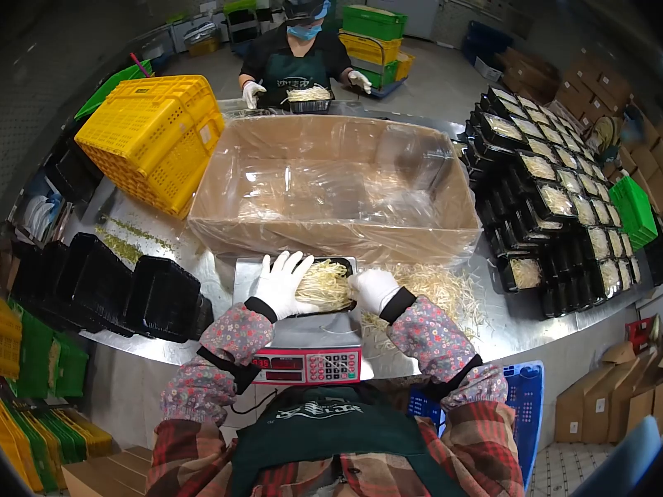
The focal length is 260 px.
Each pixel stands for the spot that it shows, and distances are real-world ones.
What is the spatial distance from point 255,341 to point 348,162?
709 mm

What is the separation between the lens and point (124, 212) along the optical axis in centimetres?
76.1

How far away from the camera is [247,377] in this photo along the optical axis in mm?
397

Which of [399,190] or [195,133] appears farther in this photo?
[399,190]

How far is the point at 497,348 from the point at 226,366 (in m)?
0.749

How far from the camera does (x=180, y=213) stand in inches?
29.79

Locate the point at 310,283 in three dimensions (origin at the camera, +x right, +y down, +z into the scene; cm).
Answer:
(-4.1, 6.9, 50.6)

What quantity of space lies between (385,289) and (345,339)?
180 millimetres

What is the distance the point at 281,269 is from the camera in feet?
1.686

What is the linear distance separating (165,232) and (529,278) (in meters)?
1.251

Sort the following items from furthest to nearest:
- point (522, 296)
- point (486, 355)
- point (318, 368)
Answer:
point (522, 296), point (486, 355), point (318, 368)

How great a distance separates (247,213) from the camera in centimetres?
76.3

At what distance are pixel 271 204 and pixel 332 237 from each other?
30.3cm

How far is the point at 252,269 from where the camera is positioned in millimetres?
599

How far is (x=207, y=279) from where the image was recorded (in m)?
0.686

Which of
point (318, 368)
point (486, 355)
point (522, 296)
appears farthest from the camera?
point (522, 296)

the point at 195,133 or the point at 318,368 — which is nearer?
the point at 318,368

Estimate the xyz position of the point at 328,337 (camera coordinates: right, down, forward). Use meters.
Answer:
(-0.007, 0.193, 0.529)

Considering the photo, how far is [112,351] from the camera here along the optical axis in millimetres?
1067

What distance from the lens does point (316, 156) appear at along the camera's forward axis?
883mm

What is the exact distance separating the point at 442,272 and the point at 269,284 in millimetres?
492

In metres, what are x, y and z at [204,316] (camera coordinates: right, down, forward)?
(-0.353, 0.191, 0.633)

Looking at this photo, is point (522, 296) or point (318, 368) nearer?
point (318, 368)
